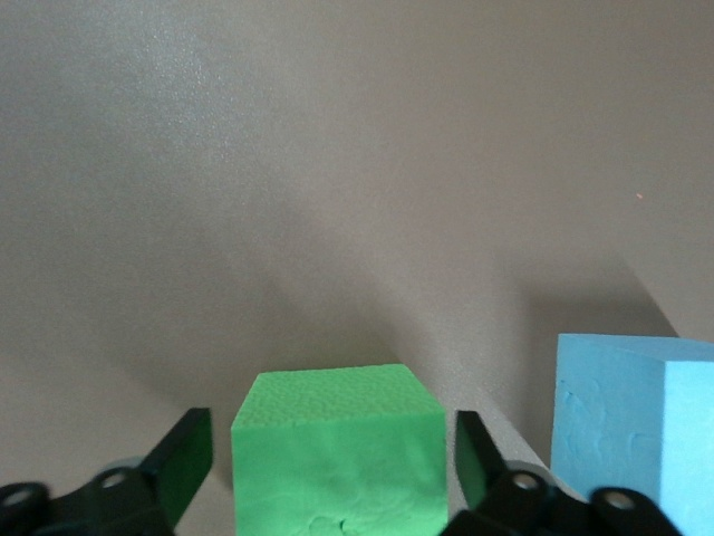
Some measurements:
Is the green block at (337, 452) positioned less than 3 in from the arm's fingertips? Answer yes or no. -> Yes.
